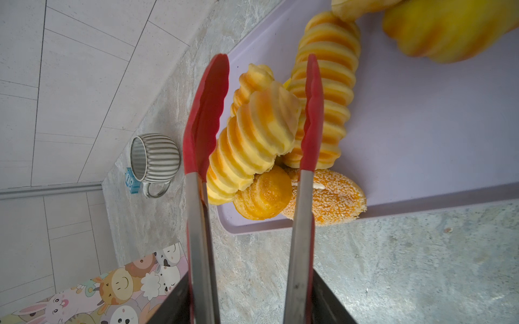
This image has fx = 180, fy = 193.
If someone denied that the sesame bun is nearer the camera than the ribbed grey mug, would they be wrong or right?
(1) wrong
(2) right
(1) wrong
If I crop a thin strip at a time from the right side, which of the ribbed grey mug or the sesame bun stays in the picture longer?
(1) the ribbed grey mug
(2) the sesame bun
(1) the ribbed grey mug
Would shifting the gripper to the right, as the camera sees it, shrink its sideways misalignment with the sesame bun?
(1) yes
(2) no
(1) yes
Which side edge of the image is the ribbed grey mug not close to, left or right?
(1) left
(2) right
(2) right
